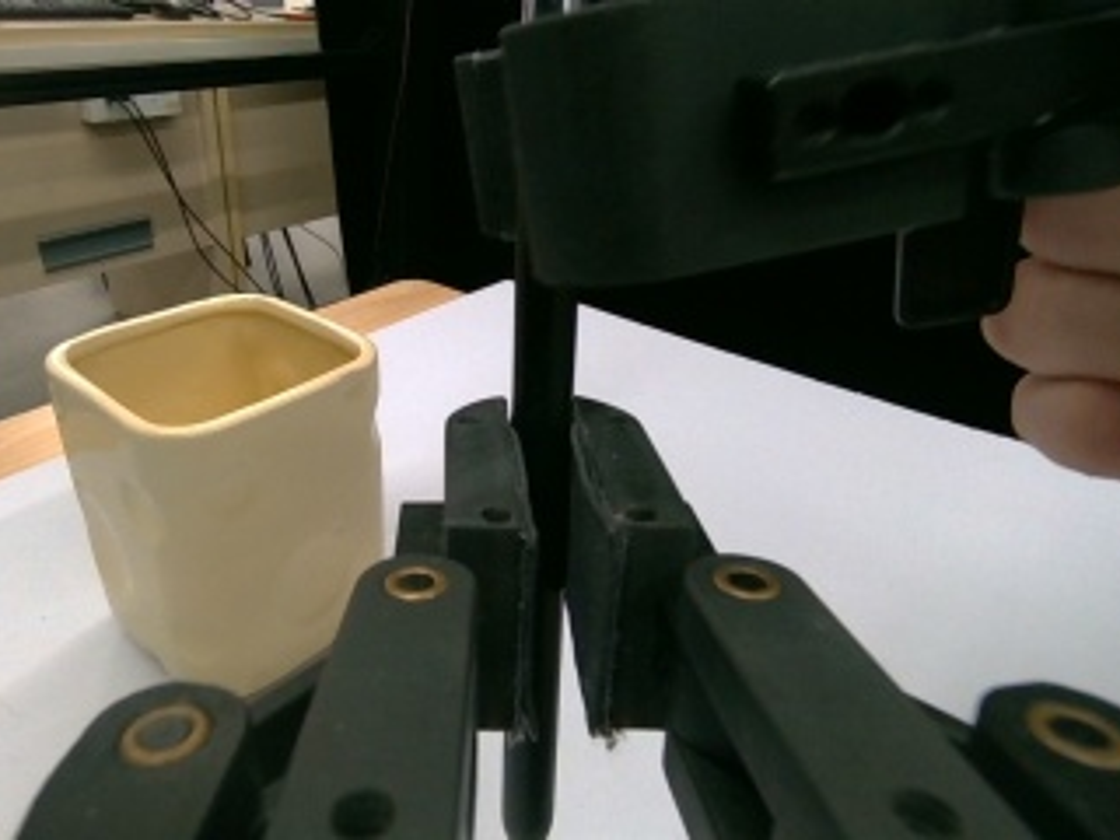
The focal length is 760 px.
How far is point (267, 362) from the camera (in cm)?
28.0
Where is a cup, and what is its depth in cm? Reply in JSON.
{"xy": [215, 393], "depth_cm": 28.3}
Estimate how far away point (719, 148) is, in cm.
6.6
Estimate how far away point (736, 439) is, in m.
0.410
